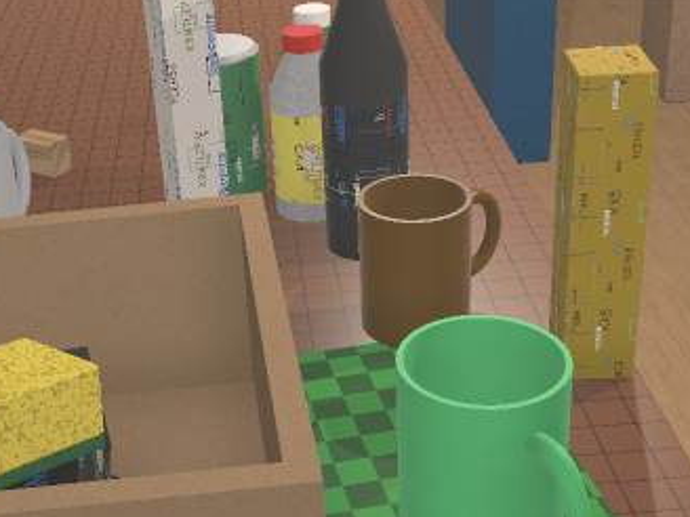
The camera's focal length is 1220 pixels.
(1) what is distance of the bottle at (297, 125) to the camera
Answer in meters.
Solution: 0.885 metres
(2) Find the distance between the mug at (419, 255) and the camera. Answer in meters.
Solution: 0.727 metres
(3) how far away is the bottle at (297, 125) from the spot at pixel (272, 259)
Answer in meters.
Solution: 0.287 metres
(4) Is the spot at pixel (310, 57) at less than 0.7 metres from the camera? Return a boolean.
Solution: False
